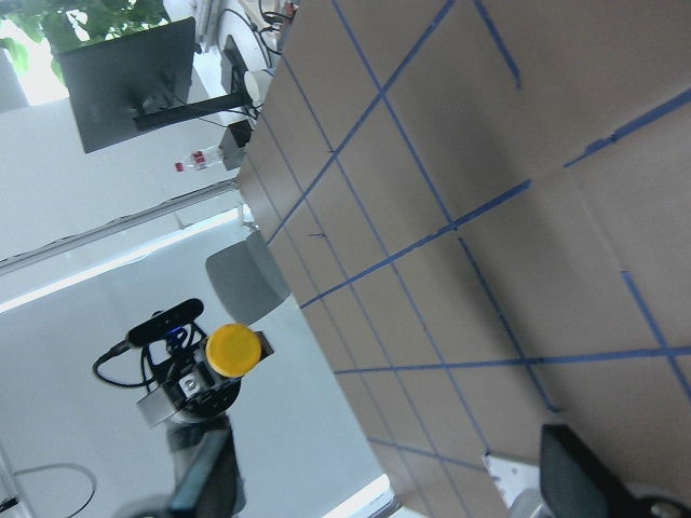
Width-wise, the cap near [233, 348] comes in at 0.044 m.
